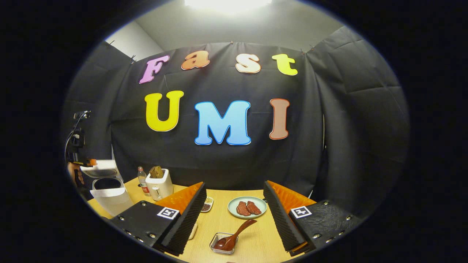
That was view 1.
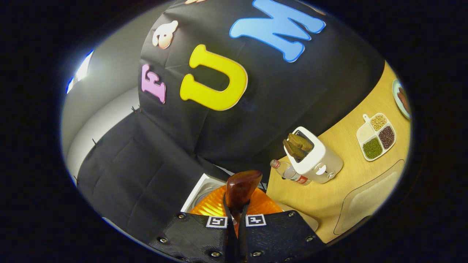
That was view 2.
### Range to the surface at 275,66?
33.5 centimetres, roughly.

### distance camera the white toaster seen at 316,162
About 26.0 centimetres.

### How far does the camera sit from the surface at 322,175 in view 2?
27.0 centimetres, roughly.

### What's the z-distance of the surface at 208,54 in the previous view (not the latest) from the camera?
The depth is 71.3 centimetres.

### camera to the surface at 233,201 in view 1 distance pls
Approximately 53.0 centimetres.

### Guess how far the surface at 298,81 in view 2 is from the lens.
The surface at 298,81 in view 2 sits about 33.9 centimetres away.

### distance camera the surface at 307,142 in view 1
71.7 centimetres.

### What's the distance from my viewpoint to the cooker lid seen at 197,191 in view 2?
33.2 centimetres or so.

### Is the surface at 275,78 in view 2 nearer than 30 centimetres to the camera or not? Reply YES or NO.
NO.

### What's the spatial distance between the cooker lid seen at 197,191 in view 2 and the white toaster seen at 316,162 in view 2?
approx 37.8 centimetres

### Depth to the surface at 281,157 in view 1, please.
The camera is 73.8 centimetres from the surface at 281,157 in view 1.

